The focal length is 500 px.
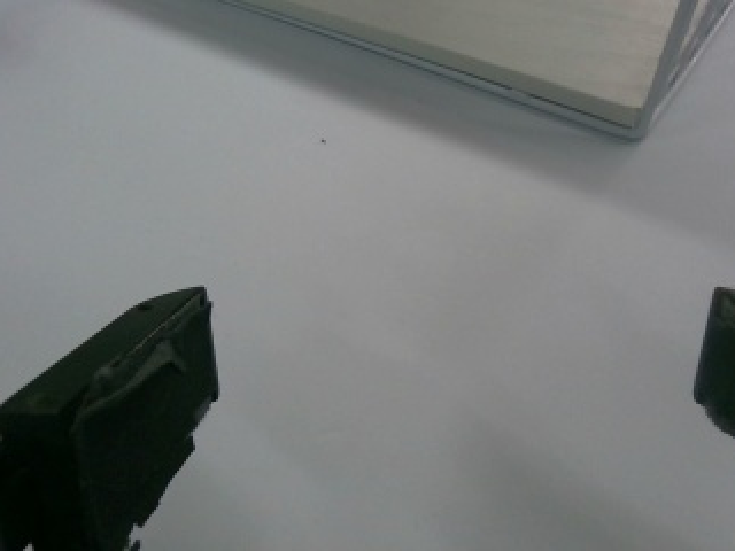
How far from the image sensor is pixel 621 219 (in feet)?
0.610

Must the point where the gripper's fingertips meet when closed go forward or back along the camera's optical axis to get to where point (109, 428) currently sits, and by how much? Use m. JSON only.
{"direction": "back", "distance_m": 0.047}

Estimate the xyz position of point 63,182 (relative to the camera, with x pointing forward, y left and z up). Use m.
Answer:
(0.250, 0.144, 0.044)

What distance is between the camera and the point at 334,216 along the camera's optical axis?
0.210m

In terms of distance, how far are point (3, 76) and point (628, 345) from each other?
37.1 cm

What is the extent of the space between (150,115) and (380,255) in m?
0.162

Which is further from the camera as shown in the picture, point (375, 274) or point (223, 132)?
point (223, 132)

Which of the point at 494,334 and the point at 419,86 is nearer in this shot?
the point at 494,334

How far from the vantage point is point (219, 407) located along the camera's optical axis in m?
0.168

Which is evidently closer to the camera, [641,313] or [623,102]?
[641,313]

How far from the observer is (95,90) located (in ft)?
0.969

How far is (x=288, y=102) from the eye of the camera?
263 millimetres

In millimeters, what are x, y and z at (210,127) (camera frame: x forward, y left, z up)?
(259, 79, 75)

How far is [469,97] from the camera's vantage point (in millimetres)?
243

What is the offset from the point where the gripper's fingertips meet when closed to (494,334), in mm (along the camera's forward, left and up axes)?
(56, -25, -13)

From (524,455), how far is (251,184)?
16.1 cm

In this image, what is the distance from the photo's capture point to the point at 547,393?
0.497ft

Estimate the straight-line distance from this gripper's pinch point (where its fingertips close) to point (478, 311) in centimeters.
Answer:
6.5

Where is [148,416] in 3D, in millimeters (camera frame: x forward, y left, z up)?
(71, 30, -19)

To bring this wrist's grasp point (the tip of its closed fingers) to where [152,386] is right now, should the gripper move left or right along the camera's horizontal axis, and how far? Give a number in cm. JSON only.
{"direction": "left", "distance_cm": 4.8}

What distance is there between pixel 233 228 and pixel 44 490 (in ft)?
0.530

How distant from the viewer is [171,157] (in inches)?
9.82

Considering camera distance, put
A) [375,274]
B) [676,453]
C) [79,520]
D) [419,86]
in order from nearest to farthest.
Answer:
[79,520], [676,453], [375,274], [419,86]

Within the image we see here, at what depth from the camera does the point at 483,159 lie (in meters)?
0.216

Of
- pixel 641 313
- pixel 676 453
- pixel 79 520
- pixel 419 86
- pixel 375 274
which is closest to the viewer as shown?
pixel 79 520

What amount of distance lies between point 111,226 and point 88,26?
0.198 metres
